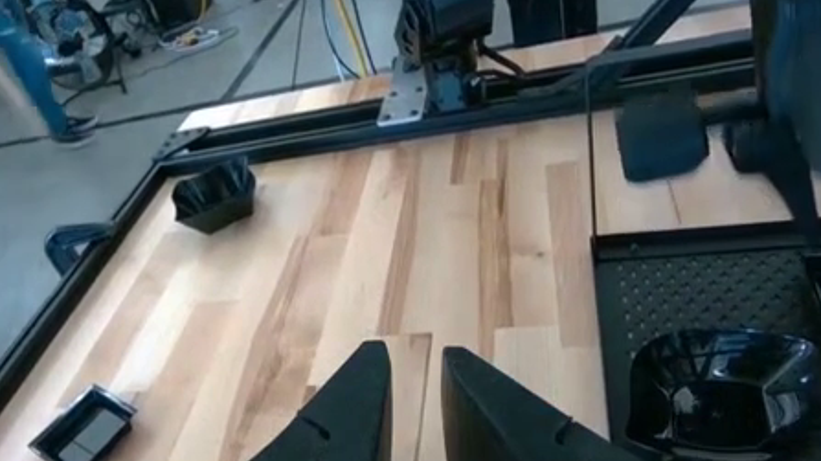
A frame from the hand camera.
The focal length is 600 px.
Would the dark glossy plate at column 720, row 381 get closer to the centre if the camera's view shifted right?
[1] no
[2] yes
2
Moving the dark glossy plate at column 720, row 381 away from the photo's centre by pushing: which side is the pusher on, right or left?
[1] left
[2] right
1
